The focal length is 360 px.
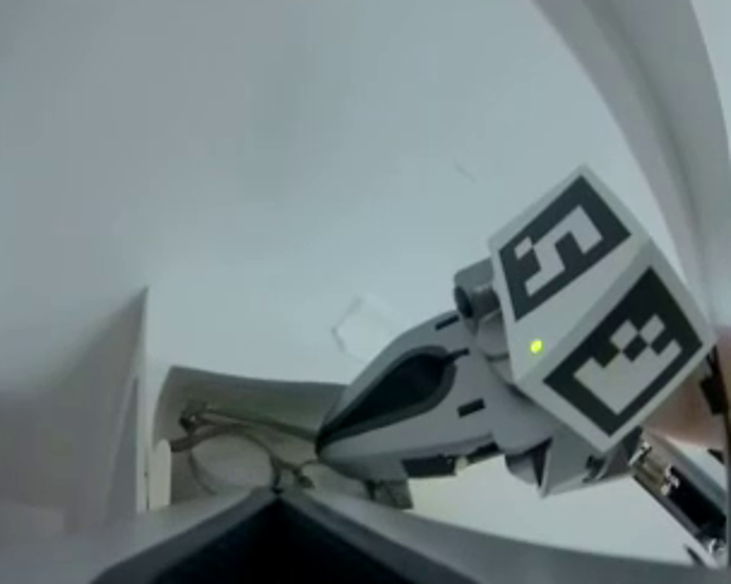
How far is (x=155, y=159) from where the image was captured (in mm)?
307

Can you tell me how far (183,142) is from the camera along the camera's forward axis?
0.315 metres

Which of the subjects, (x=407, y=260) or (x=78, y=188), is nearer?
(x=78, y=188)

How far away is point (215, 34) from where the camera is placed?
0.947 ft

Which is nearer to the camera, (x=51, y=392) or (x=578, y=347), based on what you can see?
(x=578, y=347)

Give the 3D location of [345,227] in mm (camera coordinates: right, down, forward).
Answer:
(-24, -80, 447)

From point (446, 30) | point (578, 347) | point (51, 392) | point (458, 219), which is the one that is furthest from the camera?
point (458, 219)

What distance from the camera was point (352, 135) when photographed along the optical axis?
1.323ft

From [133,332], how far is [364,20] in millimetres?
441

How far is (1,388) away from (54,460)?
14.1 cm

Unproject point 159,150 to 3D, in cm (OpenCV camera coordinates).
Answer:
(-19.5, -14.4, 30.6)

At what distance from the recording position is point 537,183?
59.5 cm

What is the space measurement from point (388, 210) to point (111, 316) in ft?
1.186

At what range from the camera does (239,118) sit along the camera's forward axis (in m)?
0.334

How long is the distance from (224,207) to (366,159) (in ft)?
0.579

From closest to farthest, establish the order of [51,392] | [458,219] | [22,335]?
1. [22,335]
2. [51,392]
3. [458,219]

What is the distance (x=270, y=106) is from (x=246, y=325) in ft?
0.792

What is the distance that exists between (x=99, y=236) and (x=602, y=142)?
2.759ft

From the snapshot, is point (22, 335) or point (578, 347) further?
point (22, 335)

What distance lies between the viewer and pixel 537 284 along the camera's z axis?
13.9 cm

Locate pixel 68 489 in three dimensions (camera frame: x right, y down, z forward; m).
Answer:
(-0.436, 0.303, 0.385)

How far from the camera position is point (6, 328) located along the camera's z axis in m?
0.278

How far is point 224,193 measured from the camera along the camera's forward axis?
35.7 centimetres
